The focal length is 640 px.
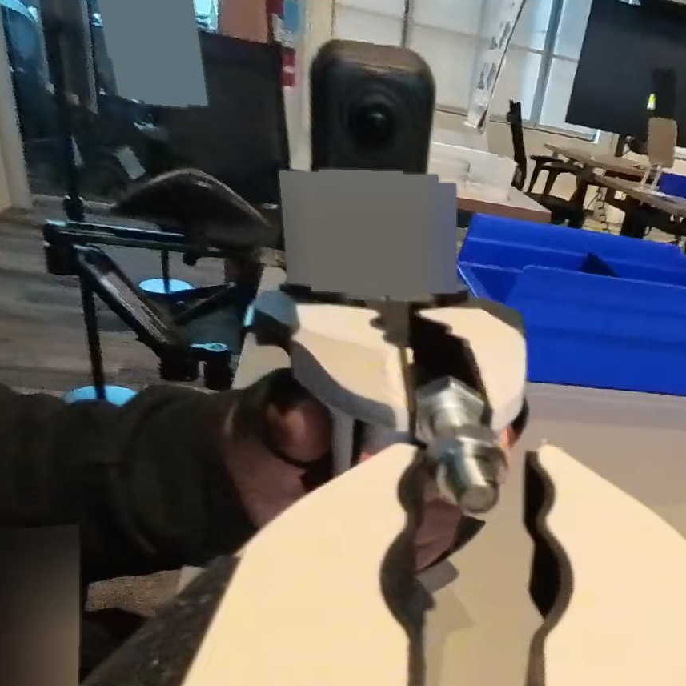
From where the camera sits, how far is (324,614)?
7.9 cm

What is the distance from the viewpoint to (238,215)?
24.24 inches

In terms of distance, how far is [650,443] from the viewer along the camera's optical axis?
472 millimetres

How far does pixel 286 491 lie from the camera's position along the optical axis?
257mm

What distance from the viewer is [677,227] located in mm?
3550

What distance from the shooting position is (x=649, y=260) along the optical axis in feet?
2.392

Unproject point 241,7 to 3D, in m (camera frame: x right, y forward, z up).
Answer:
(-0.333, 2.942, 1.215)

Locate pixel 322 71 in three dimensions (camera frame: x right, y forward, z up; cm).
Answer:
(-0.3, 25.5, 8.9)

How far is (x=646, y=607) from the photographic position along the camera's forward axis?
0.238ft

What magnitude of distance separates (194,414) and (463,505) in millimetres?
194

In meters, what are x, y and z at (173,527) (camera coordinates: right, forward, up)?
(-0.073, 0.291, -0.083)

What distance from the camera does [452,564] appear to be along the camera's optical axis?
31.5 centimetres

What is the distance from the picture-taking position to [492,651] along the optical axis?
0.850 ft
